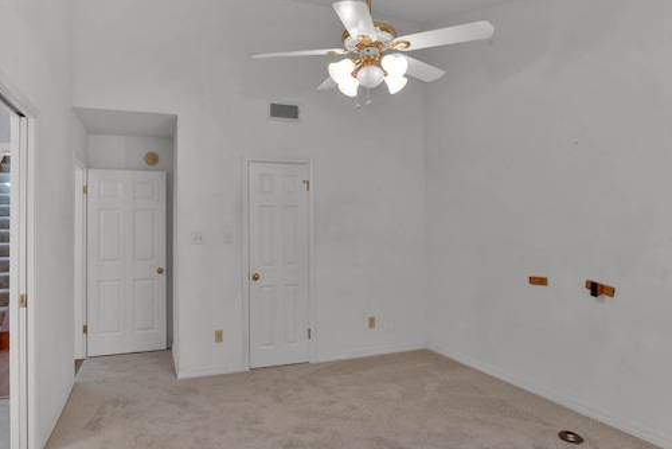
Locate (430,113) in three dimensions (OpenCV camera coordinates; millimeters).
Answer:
(963, -1131, 4951)

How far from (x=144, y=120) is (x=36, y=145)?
1567 millimetres

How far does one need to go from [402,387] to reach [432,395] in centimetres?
26

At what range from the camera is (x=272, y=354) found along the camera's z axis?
4399mm

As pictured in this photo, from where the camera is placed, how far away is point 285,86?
4.44 meters

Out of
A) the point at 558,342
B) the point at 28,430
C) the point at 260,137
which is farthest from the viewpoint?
the point at 260,137

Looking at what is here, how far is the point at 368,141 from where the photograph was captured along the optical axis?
480 centimetres

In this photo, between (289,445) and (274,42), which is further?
(274,42)

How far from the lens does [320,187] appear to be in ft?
15.1

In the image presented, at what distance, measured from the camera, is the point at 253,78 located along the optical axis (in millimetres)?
4312

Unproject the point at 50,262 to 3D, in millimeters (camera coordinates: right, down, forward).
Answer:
(-1824, 245, 2996)

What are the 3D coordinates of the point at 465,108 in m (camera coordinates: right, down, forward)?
(1.20, -1.08, 4.53)

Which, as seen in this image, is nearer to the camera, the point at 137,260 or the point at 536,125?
the point at 536,125

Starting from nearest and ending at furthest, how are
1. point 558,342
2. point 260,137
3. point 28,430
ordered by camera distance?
1. point 28,430
2. point 558,342
3. point 260,137

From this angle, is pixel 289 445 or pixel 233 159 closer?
pixel 289 445

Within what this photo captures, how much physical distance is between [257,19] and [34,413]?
3.50m

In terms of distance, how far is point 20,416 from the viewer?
2640mm

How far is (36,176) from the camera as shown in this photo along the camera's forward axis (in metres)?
2.68

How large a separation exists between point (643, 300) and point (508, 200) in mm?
1285

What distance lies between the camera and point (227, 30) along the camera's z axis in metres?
4.21

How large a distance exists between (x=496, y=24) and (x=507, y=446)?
3.33 metres

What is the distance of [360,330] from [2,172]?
5.72m

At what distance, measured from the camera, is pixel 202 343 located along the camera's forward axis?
4127 mm
